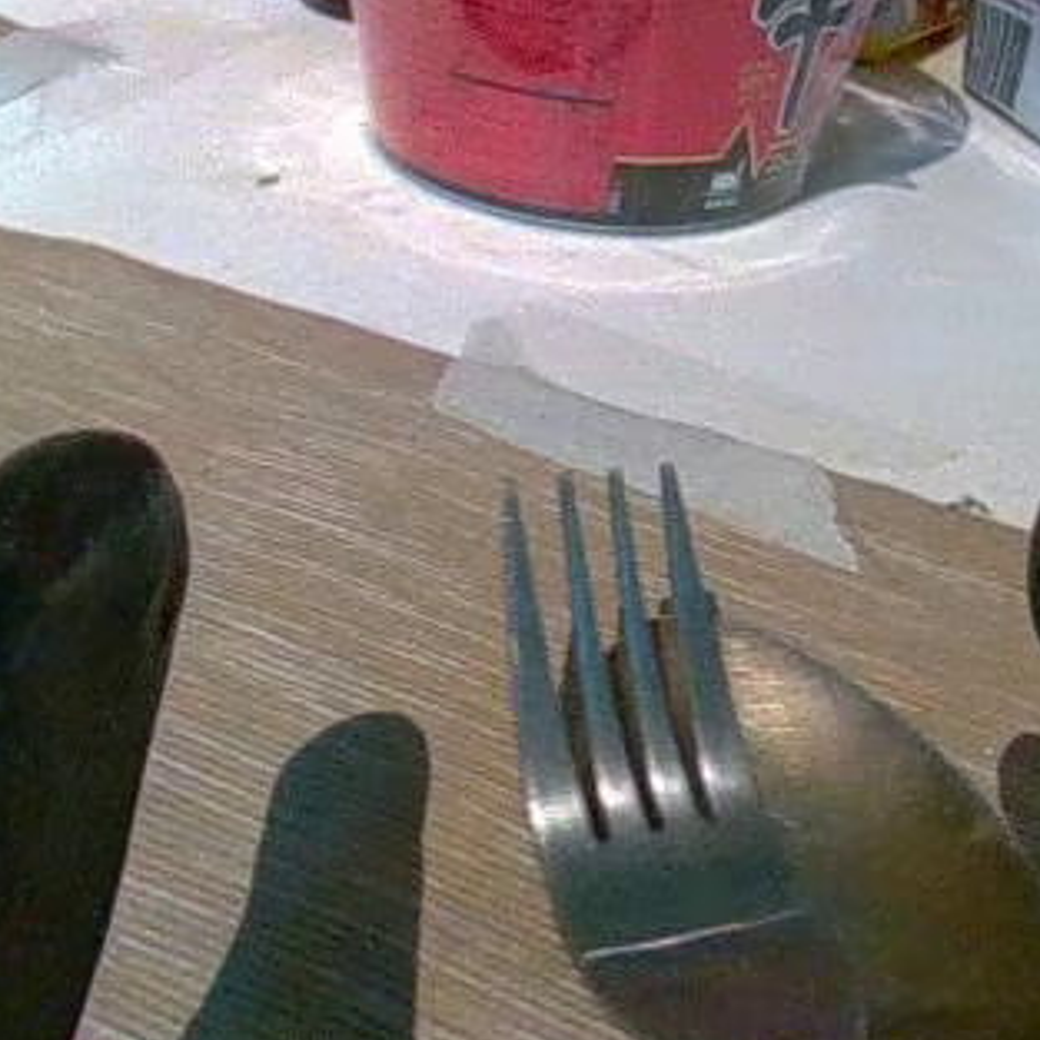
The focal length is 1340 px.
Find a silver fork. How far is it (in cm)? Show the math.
Location: (692, 928)
Endpoints: (562, 934), (785, 847)
Size in pixels = √((785 - 562)² + (934 - 847)²) = 239 px
Actual size ≈ 2.3 cm
Distance from the camera = focal length · actual size / size in pixels = 1340 · 2.3 / 239 = 12.9 cm
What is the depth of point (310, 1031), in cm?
11.9
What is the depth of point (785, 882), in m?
0.125
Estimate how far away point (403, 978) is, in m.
0.124
